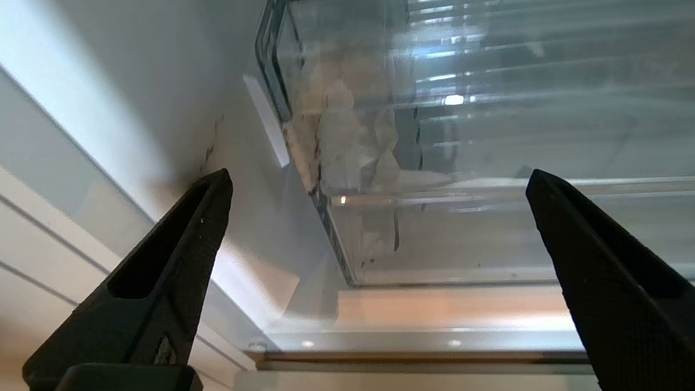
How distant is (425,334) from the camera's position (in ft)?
0.694

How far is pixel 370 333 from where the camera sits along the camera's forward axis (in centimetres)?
21.2

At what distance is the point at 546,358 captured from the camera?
22.6 cm

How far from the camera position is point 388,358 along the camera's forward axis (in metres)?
0.235

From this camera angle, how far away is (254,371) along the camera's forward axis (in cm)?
23.4

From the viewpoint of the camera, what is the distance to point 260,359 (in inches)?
9.37
